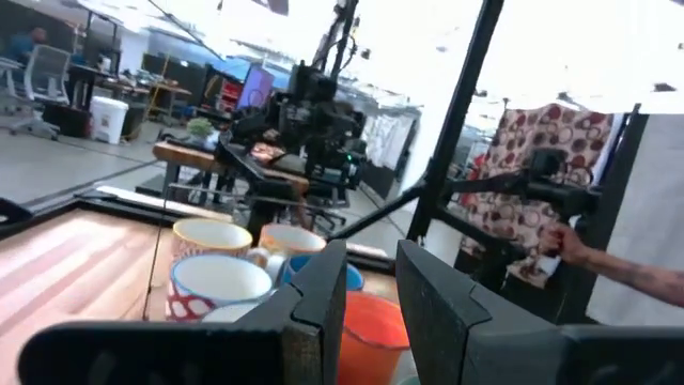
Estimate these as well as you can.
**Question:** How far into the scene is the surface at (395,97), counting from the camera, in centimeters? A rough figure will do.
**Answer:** 528 centimeters.

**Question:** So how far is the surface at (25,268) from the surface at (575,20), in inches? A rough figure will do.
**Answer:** 183 inches.

